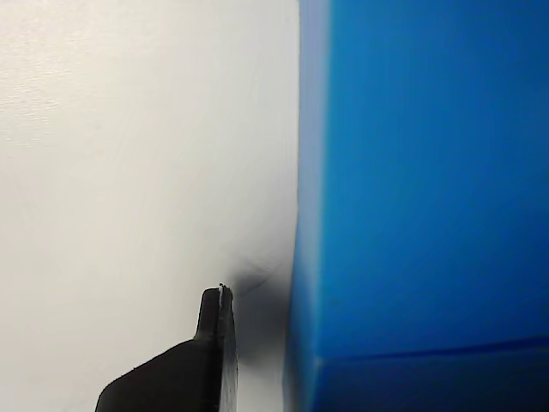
Quick one: depth of the surface at (17, 25)?
(1) 189 mm
(2) 327 mm
(3) 565 mm
(4) 110 mm
4
How far does the camera sit from the surface at (2, 146)?
(1) 41 mm
(2) 121 mm
(3) 71 mm
(4) 206 mm
2
Camera distance of the surface at (166, 226)?
(1) 130 mm
(2) 200 mm
(3) 308 mm
1
Let me know whether the surface at (137, 132) is farther from the camera than 90 mm.
(1) Yes
(2) No
1
what depth is the surface at (184, 175) at
(1) 126 mm
(2) 66 mm
1
Give me the direct distance from the surface at (137, 132) to the surface at (17, 25).
(1) 86 mm
(2) 38 mm
(3) 25 mm
(4) 57 mm
2
